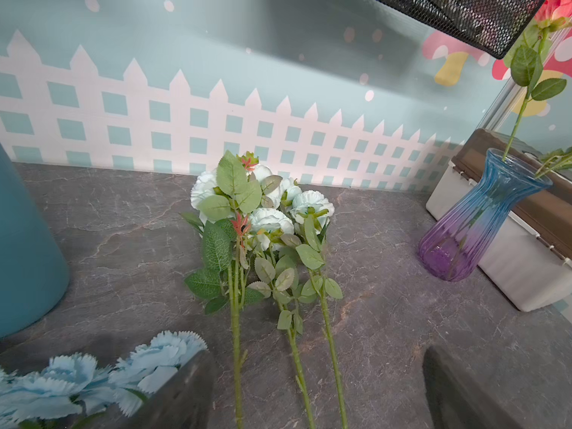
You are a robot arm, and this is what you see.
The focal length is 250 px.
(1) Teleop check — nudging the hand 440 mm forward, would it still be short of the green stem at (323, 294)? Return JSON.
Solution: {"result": false}
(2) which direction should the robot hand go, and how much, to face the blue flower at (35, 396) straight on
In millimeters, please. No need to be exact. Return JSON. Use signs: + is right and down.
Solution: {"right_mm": -188, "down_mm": 87}
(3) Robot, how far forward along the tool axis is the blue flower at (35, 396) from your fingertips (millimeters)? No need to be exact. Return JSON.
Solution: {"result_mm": 39}
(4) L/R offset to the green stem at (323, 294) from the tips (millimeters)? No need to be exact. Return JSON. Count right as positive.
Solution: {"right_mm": 7}
